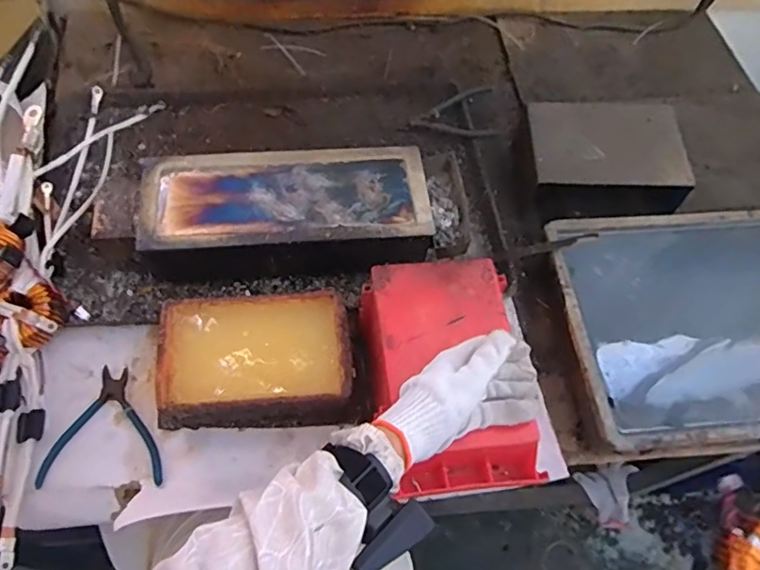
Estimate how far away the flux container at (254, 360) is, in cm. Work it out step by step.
Endpoints: (156, 360), (353, 360)
True size ≈ 22.0 cm
Apparent size = 353 − 156 = 197 px
Focal length ≈ 540 px
Depth = focal length × true size / apparent size = 540 × 22.0 / 197 = 60.3 cm
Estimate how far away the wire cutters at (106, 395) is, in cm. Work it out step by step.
Endpoints: (35, 476), (163, 475)
True size ≈ 14.2 cm
Apparent size = √((163 − 35)² + (476 − 475)²) = 128 px
Depth = focal length × true size / apparent size = 540 × 14.2 / 128 = 59.9 cm
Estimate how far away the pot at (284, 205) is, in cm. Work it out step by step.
Endpoints: (136, 220), (430, 205)
True size ≈ 37.3 cm
Apparent size = √((430 − 136)² + (220 − 205)²) = 294 px
Depth = focal length × true size / apparent size = 540 × 37.3 / 294 = 68.5 cm
